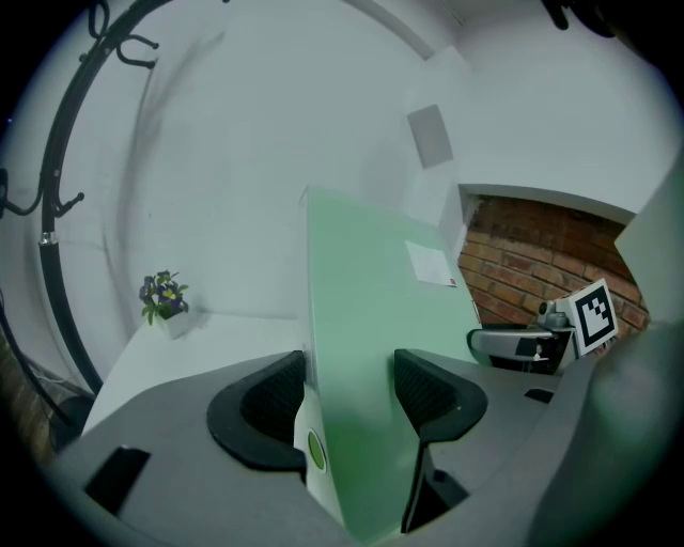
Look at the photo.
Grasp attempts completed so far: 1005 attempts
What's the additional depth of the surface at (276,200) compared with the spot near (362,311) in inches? It's 11.7 inches deeper.
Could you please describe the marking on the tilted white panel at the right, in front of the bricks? It has a black-and-white square marker with a blocky pattern.
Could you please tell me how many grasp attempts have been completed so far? 1005 attempts
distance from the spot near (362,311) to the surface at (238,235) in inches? Estimated: 16.8 inches.
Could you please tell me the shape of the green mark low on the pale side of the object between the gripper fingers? Oval
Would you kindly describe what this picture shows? A gripper with black fingers is positioned around a pale green, flat-sided object in a white-walled room, with a small potted plant, a dark coat stand and a brick-lined recess in view.
